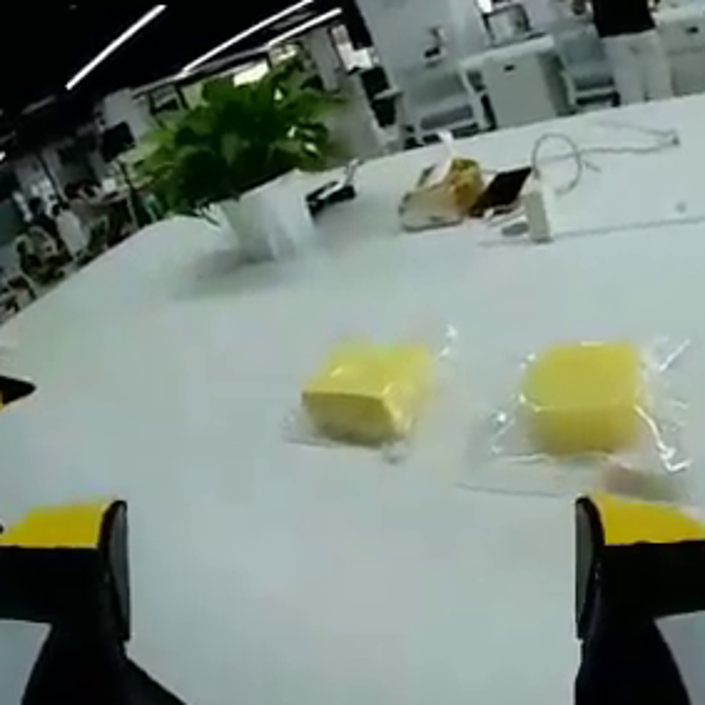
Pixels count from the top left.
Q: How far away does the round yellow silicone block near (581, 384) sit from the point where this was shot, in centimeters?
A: About 30.1 cm
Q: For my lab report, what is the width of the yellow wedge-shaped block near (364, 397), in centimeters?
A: About 9.7 cm
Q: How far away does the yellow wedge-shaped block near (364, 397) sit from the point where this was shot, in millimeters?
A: About 384 mm
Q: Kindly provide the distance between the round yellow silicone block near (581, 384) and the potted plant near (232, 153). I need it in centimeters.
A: About 63.0 cm
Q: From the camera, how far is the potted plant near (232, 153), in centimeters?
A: About 77.6 cm
